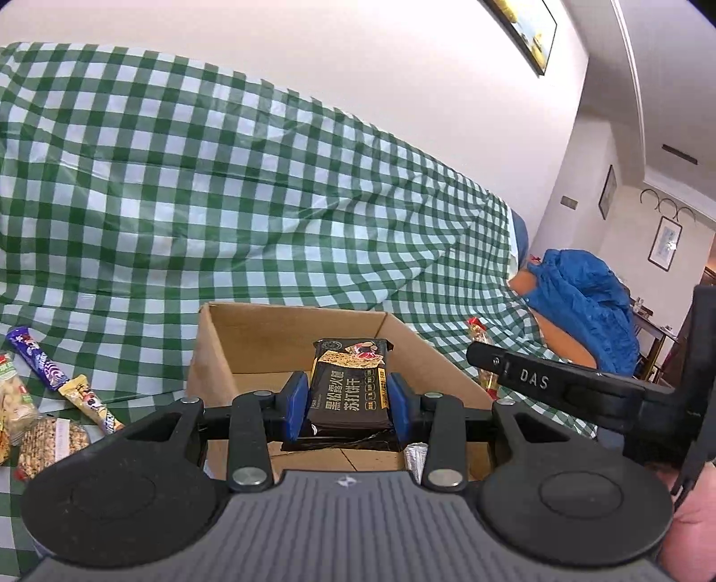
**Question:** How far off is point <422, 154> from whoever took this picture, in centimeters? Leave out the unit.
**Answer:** 86.4

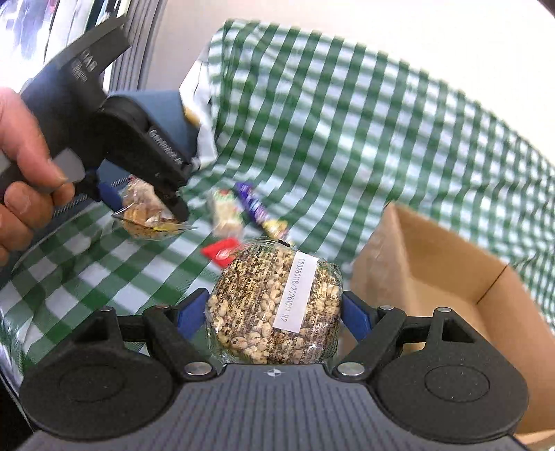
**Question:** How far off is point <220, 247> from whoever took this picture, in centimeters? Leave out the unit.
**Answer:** 36.9

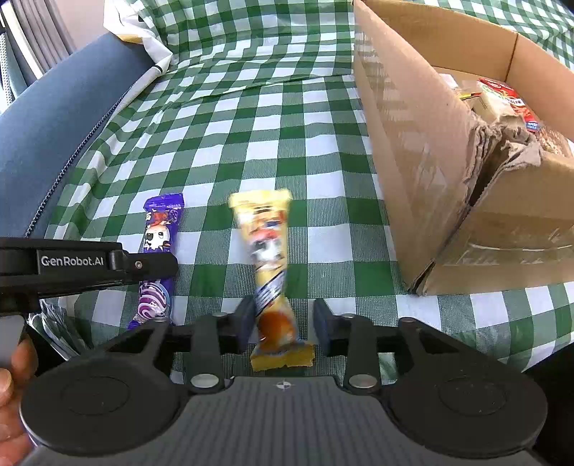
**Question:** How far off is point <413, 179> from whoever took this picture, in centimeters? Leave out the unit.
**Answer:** 13.9

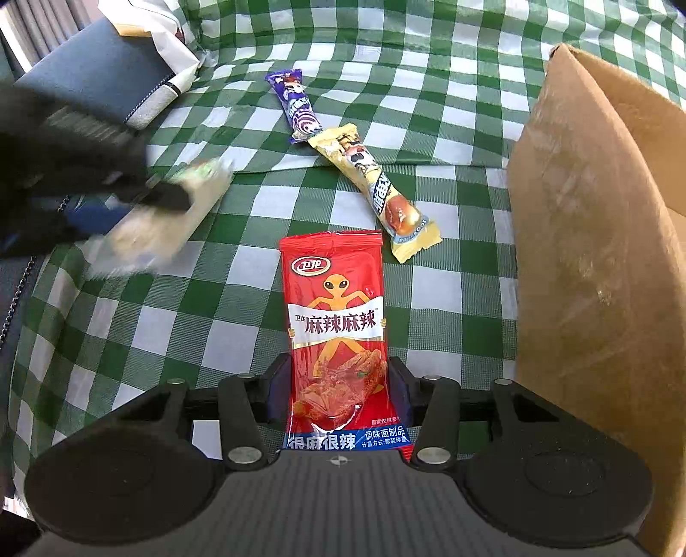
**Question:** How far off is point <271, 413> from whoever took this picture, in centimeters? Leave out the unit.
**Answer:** 9.1

